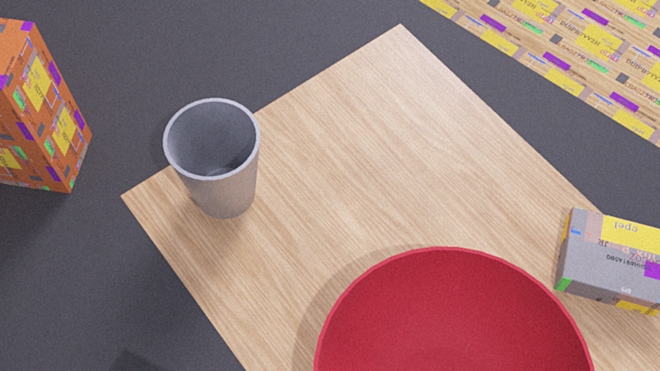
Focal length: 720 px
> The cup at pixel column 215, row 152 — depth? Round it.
Estimated at 61cm.
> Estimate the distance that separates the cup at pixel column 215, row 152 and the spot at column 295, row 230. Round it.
10cm or so.
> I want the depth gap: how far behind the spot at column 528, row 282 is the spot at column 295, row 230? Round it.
9cm, approximately.
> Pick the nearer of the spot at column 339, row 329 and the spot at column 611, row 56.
The spot at column 339, row 329 is in front.
